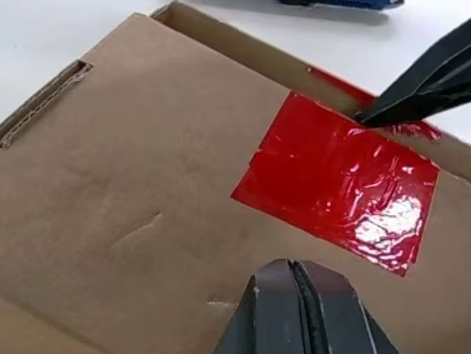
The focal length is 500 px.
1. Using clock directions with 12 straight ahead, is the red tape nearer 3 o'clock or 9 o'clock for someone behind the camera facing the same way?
3 o'clock
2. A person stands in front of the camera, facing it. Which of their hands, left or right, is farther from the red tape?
right
